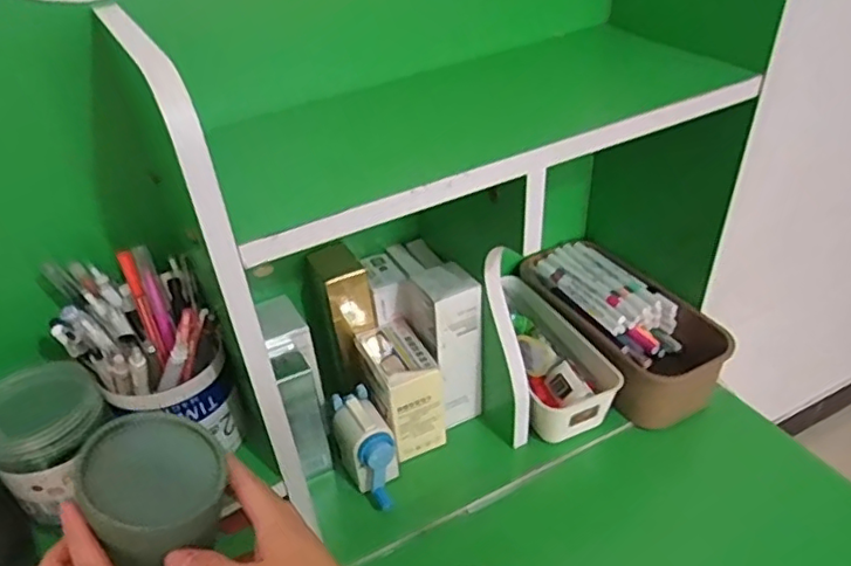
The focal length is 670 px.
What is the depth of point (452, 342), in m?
0.63
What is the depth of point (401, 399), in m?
0.62
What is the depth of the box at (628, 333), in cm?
72.6
